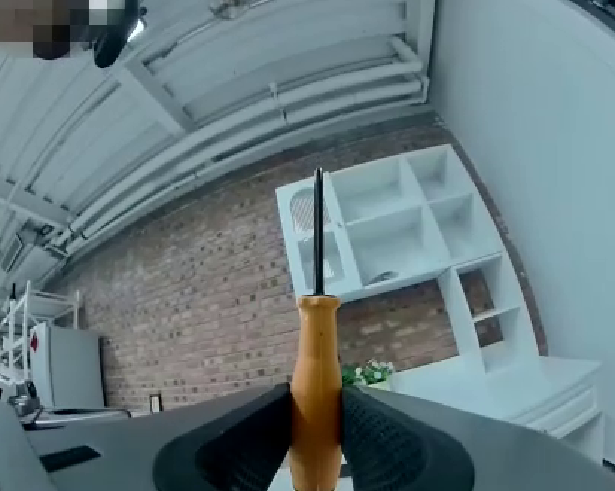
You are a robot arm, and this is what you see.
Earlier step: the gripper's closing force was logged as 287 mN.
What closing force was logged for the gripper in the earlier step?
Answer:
287 mN
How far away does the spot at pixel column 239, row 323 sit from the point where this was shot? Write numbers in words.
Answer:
one hundred thirty-four centimetres
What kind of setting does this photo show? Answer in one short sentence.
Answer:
It shows an indoor room with white shelving and exposed pipes along the ceiling.
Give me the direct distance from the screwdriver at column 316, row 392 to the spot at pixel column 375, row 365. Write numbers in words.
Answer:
one hundred one centimetres
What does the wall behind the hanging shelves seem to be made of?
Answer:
Brick
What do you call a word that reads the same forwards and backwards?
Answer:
A palindrome
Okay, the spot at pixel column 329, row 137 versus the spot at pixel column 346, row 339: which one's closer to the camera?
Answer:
the spot at pixel column 346, row 339
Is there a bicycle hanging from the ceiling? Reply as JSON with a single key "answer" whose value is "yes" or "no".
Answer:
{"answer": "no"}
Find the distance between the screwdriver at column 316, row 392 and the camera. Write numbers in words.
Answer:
nine centimetres
